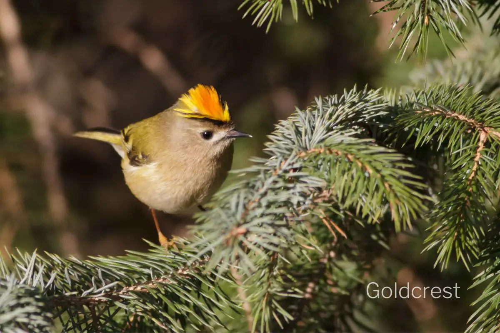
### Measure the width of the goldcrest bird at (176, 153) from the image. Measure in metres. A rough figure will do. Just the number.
0.04

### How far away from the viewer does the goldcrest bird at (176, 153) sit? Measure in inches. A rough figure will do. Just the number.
12

